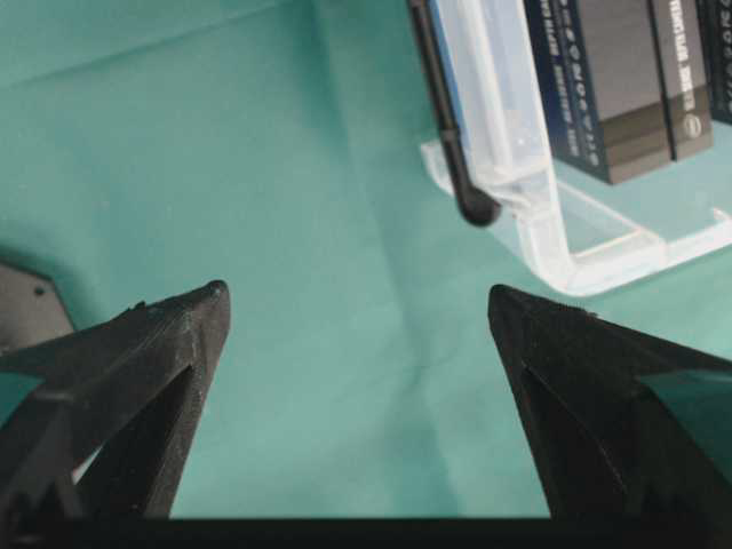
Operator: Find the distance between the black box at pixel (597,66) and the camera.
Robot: 12.3 inches
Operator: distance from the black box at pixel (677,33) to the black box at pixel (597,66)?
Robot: 1.5 inches
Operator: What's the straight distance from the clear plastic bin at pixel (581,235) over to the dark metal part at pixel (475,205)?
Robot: 2.0 inches
